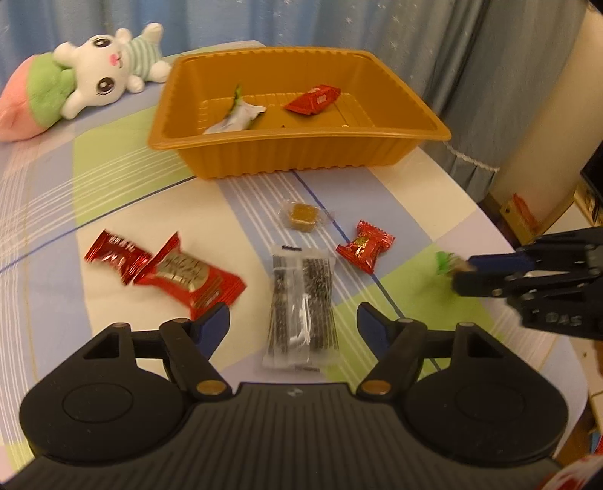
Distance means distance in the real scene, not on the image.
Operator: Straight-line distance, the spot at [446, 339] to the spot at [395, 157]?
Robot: about 236 mm
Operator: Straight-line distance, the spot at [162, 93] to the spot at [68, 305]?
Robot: about 216 mm
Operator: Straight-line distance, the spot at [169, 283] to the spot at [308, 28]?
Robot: about 831 mm
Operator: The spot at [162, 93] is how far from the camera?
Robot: about 230 mm
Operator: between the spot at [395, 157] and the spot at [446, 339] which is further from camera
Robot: the spot at [395, 157]
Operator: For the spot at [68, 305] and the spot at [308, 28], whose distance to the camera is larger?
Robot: the spot at [308, 28]
